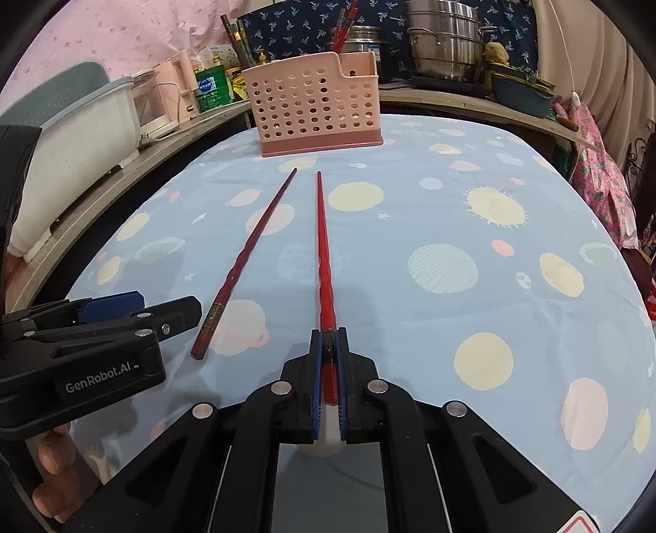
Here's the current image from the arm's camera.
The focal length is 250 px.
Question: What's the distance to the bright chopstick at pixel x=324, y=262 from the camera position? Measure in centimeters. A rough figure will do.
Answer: 17

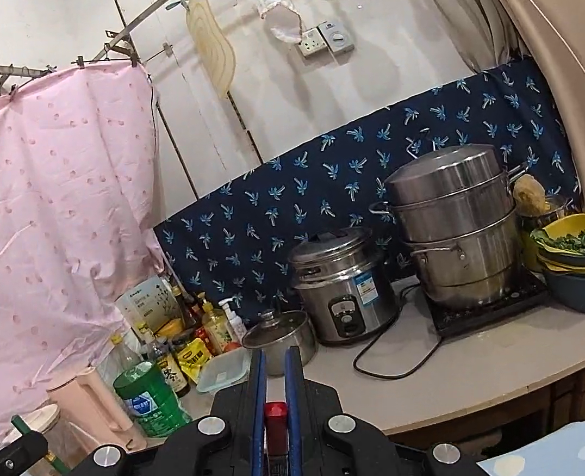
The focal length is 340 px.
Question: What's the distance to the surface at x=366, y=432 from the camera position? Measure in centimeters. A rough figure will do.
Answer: 7

